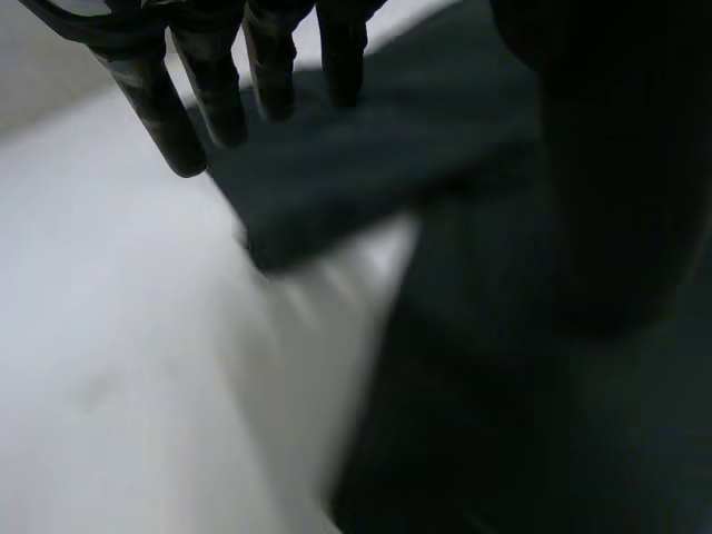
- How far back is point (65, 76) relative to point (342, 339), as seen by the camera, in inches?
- 15.9 inches.
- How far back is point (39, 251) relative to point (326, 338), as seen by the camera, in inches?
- 5.4 inches.
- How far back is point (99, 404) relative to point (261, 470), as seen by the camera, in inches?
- 1.8 inches.
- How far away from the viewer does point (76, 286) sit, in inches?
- 12.3 inches.
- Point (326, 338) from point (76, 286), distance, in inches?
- 8.2 inches.
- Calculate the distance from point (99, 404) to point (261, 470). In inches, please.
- 4.3 inches.
